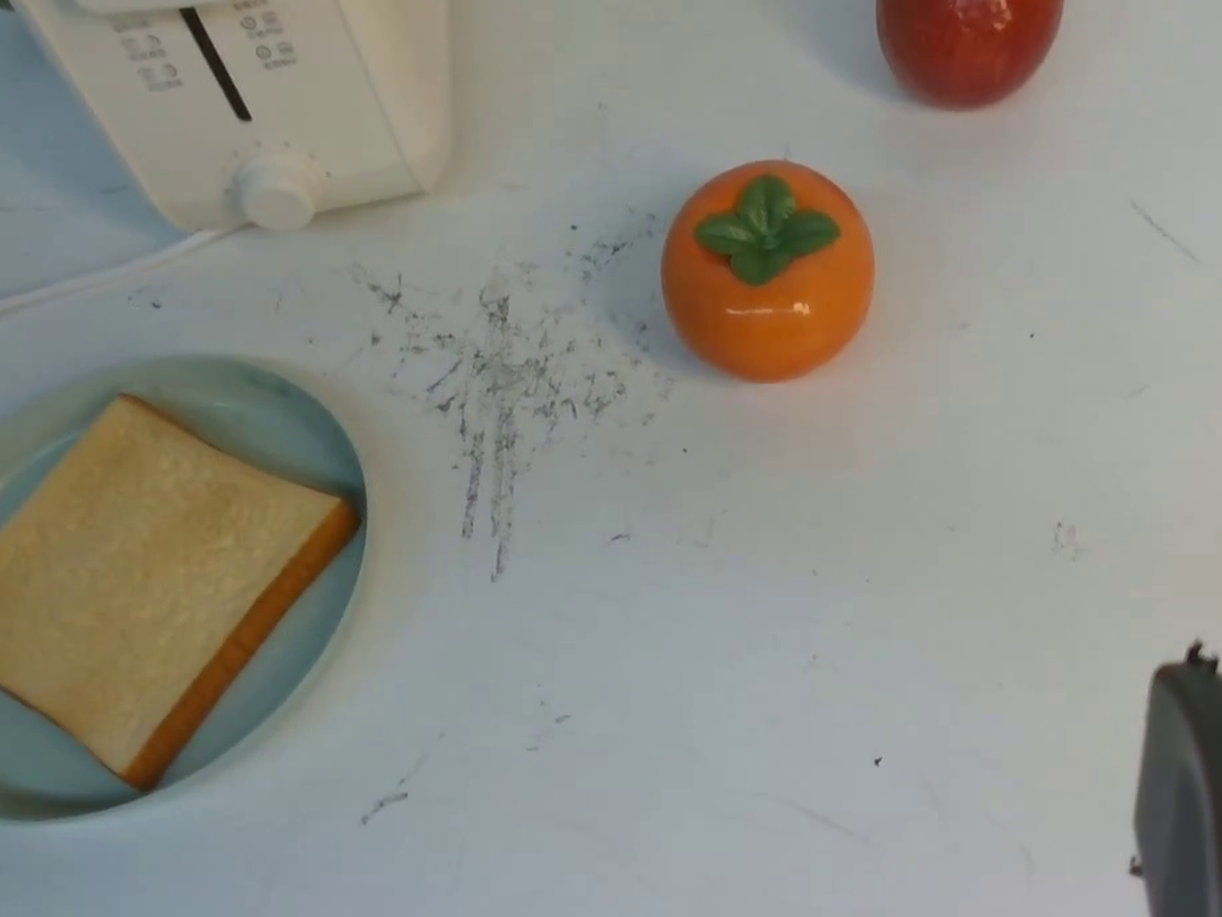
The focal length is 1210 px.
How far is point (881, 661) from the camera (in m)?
0.42
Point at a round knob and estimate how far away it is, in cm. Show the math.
Location: (277, 181)
Endpoints: (277, 155), (277, 229)
Size in the image = 229 - 155 = 74 px
Real size ≈ 3.0 cm
Depth = focal length * real size / size in the image = 1210 * 3.0 / 74 = 49.1 cm
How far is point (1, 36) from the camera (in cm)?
64.3
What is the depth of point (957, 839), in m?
0.38
